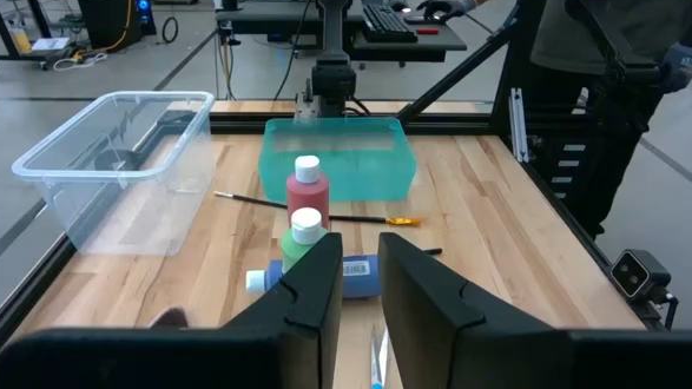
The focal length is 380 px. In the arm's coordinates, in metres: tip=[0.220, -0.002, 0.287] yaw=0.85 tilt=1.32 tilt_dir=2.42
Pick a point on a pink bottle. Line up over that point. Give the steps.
Pink bottle: at (307, 180)
Going straight down, the gripper lands: below the picture
Gap right in the picture ≈ -0.033 m
Gap up in the picture ≈ 0.271 m
Picture right, in the arm's axes = (cos(yaw), sin(yaw)) = (cos(0.85), sin(0.85)) = (0.660, 0.751)
Picture up, in the arm's axes = (-sin(yaw), cos(yaw)) = (-0.751, 0.660)
Move = gap right × picture right + gap up × picture up = -0.033 × (0.660, 0.751) + 0.271 × (-0.751, 0.660) = (-0.225, 0.154) m
New position = tip + move = (0.220, -0.002) + (-0.225, 0.154) = (-0.005, 0.152) m
Distance to move = √((-0.225)² + 0.154²) = 0.273 m
Lined up to begin with (within 0.02 m)? 0.273 ≥ 0.02, so no
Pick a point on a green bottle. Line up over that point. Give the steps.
Green bottle: at (307, 230)
Going straight down, the gripper lands: below the picture
Gap right in the picture ≈ -0.029 m
Gap up in the picture ≈ 0.172 m
Picture right, in the arm's axes = (cos(yaw), sin(yaw)) = (cos(0.85), sin(0.85)) = (0.660, 0.751)
Picture up, in the arm's axes = (-sin(yaw), cos(yaw)) = (-0.751, 0.660)
Move = gap right × picture right + gap up × picture up = -0.029 × (0.660, 0.751) + 0.172 × (-0.751, 0.660) = (-0.148, 0.092) m
New position = tip + move = (0.220, -0.002) + (-0.148, 0.092) = (0.072, 0.090) m
Distance to move = √((-0.148)² + 0.092²) = 0.174 m
Lined up to begin with (within 0.02 m)? 0.174 ≥ 0.02, so no
